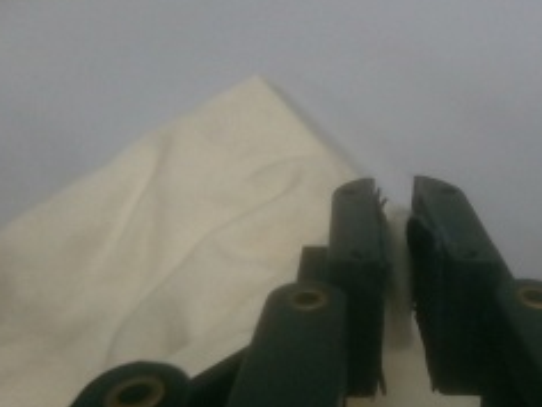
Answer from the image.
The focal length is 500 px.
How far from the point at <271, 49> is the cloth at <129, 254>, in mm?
95 mm

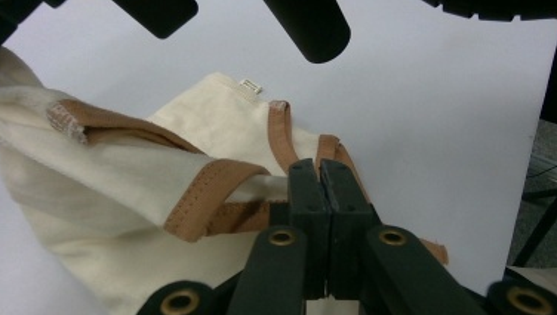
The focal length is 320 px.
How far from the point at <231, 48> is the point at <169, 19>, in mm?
197 mm

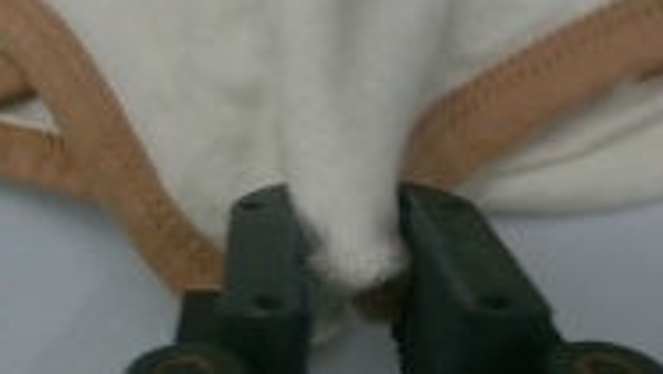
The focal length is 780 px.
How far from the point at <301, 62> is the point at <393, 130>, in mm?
18 mm

